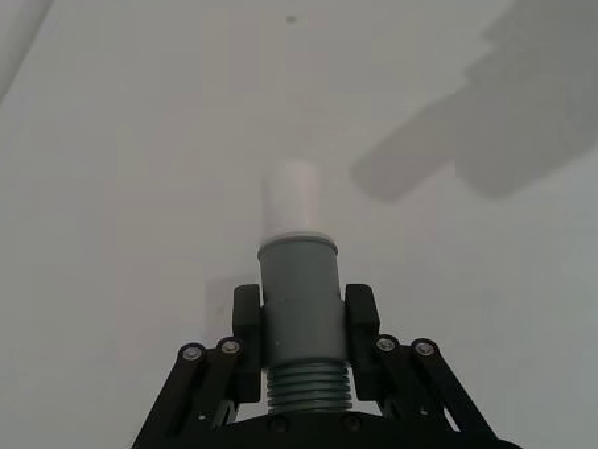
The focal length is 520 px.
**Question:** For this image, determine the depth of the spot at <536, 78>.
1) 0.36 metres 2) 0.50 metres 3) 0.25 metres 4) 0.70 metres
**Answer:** 3)

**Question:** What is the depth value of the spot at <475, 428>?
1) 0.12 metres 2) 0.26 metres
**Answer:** 1)

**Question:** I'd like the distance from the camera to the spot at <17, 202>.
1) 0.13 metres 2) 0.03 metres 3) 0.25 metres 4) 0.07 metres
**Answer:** 3)

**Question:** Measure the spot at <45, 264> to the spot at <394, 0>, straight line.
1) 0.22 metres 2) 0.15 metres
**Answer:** 1)

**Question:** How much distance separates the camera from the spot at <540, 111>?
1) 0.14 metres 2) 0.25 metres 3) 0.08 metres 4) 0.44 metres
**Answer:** 2)

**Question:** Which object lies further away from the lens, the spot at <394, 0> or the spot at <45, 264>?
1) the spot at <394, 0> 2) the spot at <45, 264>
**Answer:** 1)

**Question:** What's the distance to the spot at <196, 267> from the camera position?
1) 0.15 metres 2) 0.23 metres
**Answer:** 2)

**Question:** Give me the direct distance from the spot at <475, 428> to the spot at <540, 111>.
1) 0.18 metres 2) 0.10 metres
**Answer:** 1)

